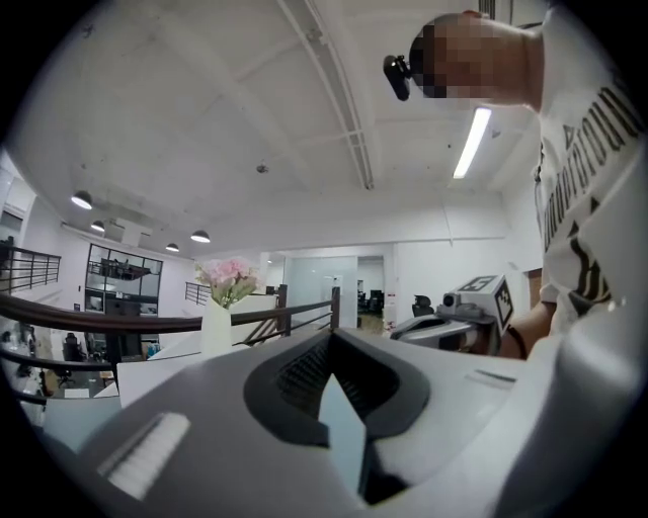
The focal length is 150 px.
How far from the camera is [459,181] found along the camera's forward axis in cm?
228.5

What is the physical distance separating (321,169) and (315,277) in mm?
3445

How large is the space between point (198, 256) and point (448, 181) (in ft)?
26.837

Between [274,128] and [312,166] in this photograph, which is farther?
[312,166]

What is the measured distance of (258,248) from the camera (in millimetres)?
4040

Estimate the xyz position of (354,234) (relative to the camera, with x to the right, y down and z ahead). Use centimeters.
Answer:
(58.5, -48.3, 312.3)

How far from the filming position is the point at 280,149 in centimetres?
232.4

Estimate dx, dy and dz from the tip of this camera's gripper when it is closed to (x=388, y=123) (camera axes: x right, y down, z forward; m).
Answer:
(0.880, -1.987, 1.586)

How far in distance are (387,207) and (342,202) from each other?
991 mm

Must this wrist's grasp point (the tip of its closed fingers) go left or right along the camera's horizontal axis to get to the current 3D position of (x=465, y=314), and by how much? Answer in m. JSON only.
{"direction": "right", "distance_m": 0.190}

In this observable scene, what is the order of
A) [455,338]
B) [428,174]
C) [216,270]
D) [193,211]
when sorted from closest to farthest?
[455,338]
[216,270]
[428,174]
[193,211]

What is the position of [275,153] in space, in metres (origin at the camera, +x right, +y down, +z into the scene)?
(-0.931, -1.909, 2.398)

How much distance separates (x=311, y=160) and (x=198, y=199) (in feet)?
11.663

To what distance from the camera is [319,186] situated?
135.35 inches

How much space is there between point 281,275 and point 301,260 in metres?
0.895

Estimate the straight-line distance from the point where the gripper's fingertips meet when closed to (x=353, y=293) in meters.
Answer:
4.876

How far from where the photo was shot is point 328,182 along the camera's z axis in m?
3.316

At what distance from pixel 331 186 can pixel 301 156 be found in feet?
3.631

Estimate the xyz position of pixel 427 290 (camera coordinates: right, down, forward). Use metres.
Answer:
(1.845, 0.616, 2.461)

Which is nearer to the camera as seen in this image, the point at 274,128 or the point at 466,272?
the point at 274,128

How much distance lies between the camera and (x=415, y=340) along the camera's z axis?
0.138 meters

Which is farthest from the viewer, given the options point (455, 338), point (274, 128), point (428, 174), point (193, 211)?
point (193, 211)

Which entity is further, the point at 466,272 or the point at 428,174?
the point at 428,174

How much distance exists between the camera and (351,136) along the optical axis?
1954mm

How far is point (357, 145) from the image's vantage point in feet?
6.705

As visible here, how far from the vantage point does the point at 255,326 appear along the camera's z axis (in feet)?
9.122

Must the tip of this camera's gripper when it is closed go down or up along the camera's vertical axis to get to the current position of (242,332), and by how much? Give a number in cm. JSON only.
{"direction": "down", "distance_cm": 136.7}
